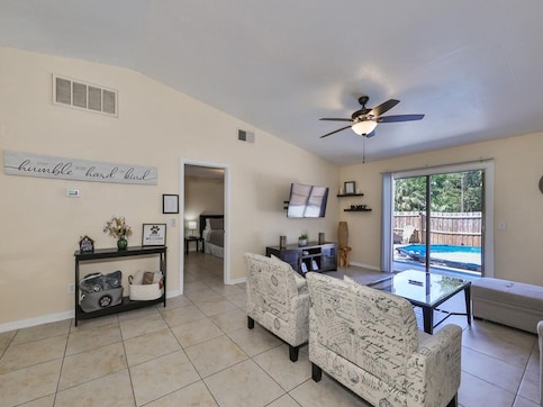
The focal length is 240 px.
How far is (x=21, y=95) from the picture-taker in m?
2.46

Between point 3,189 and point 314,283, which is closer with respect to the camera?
point 314,283

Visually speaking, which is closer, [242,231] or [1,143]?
[1,143]

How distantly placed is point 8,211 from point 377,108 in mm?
4235

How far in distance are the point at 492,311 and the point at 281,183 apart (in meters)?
3.56

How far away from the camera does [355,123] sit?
2.88m

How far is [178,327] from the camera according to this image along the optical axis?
2615 mm

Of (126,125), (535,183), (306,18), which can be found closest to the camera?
(306,18)

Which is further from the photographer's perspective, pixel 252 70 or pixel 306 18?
pixel 252 70

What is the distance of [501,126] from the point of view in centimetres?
373

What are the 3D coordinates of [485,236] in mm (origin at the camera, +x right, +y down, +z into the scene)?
(3554, 569, 4276)

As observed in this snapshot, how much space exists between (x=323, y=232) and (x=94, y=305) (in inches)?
186

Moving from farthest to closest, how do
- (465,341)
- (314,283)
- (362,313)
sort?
(465,341), (314,283), (362,313)

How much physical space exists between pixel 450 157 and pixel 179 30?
4870 millimetres

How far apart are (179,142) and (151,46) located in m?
1.26

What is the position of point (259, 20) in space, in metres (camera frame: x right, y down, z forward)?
(-0.14, -1.70, 2.22)

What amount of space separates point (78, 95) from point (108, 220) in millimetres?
1629

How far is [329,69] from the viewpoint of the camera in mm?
2745

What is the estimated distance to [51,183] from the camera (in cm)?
262

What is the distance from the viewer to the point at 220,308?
3.17 m

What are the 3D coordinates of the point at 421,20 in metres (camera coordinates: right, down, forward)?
(1.21, -1.51, 2.08)

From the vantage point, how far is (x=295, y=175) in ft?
17.2

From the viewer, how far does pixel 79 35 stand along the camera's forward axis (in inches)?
96.0
